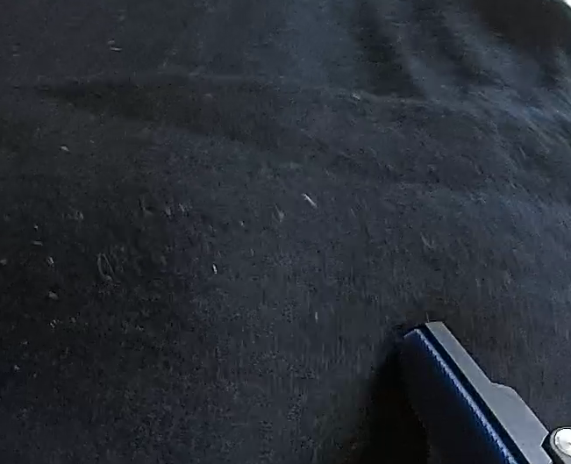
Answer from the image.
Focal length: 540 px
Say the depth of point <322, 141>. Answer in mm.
Somewhere near 138 mm.
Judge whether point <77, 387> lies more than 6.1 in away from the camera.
no
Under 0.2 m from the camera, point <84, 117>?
yes
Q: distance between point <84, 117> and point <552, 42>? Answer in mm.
My estimate is 161 mm.
